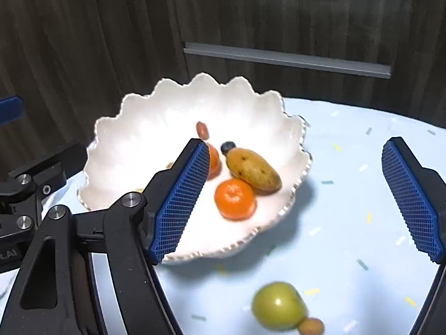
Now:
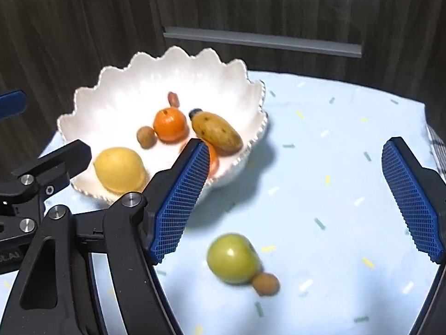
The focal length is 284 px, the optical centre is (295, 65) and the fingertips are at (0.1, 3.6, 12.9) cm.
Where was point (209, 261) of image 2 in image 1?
[255, 309]
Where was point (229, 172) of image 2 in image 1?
[275, 221]
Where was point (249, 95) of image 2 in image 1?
[287, 130]
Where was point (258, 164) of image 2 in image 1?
[298, 204]
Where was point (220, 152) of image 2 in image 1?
[258, 192]
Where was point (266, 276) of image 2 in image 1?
[312, 321]
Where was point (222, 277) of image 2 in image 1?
[269, 324]
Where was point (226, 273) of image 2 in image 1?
[274, 321]
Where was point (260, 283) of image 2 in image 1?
[306, 328]
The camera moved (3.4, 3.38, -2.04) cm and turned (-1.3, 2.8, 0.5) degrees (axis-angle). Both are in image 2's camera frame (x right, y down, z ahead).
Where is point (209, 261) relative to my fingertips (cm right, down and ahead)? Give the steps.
Same point in image 1: (255, 309)
Lens distortion: too large to triangulate
Depth ≈ 19.4 cm
Right of the camera ≈ -7.4 cm
Down from the camera ≈ 16.8 cm
Offset = (right, down, depth) - fingertips = (-7.4, 16.8, 19.4) - (0.1, 3.6, 12.9) = (-7.5, 13.2, 6.5) cm
Would the fingertips close on that exact spot? no
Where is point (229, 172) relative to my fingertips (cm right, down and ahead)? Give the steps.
Same point in image 1: (275, 221)
Lens distortion: too large to triangulate
Depth ≈ 25.0 cm
Right of the camera ≈ -6.2 cm
Down from the camera ≈ 10.0 cm
Offset = (right, down, depth) - fingertips = (-6.2, 10.0, 25.0) - (0.1, 3.6, 12.9) = (-6.3, 6.4, 12.1) cm
Would the fingertips close on that exact spot? no
